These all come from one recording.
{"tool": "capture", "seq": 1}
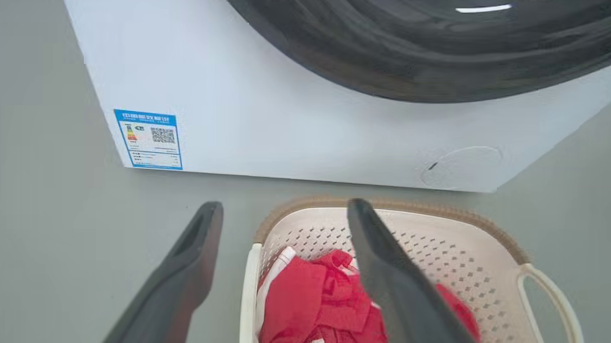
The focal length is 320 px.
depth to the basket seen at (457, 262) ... 38.9 centimeters
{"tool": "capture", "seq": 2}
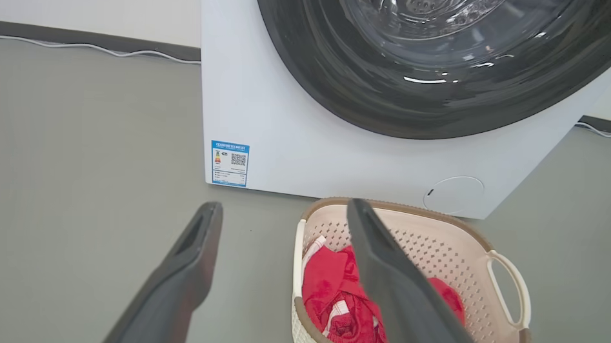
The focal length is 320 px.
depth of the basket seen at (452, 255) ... 52.2 centimeters
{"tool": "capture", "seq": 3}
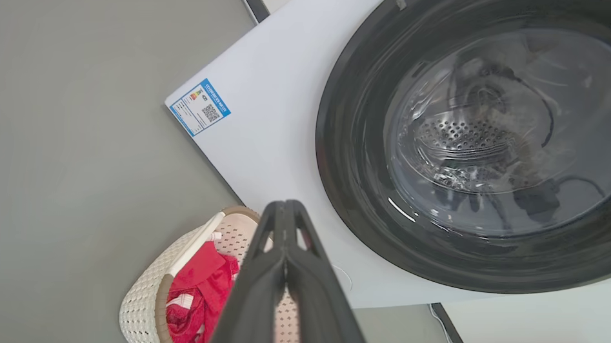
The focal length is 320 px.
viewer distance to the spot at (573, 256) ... 46.2 centimeters
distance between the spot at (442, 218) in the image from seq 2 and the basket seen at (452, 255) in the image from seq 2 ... 6.6 centimeters
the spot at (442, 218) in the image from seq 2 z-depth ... 51.4 centimeters
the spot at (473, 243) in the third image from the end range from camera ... 37.1 centimeters
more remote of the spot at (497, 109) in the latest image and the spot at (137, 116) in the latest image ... The spot at (137, 116) in the latest image
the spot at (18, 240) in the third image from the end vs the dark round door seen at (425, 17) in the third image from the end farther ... The spot at (18, 240) in the third image from the end
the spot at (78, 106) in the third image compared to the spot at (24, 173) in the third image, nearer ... The spot at (24, 173) in the third image
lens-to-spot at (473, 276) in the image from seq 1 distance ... 38.0 centimeters
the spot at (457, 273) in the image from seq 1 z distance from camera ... 39.2 centimeters
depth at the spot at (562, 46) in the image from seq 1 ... 28.6 centimeters
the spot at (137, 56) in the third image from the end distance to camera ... 31.0 centimeters
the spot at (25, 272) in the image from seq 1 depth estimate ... 33.8 centimeters
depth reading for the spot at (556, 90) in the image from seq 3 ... 41.6 centimeters
